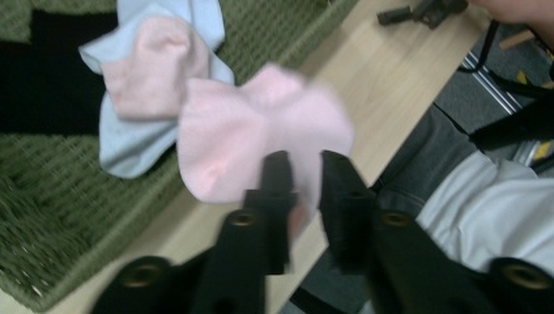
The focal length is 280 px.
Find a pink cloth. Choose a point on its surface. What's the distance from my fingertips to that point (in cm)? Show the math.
Where the fingertips would meet: at (301, 175), depth ≈ 11.4 cm
Pink cloth: at (145, 77), depth ≈ 25.3 cm
Ahead = object depth - fingertip depth = 25.3 - 11.4 = 13.9 cm
Right of the fingertips ≈ -12.7 cm
Down from the fingertips ≈ -7.8 cm
Straight-line distance = √(ahead² + right² + down²) = √(13.9² + (-12.7)² + (-7.8)²) = 20.4 cm
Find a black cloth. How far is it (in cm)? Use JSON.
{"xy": [52, 89], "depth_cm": 25.6}
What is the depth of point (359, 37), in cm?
36.8
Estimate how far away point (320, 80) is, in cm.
34.8
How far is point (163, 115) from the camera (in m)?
0.259
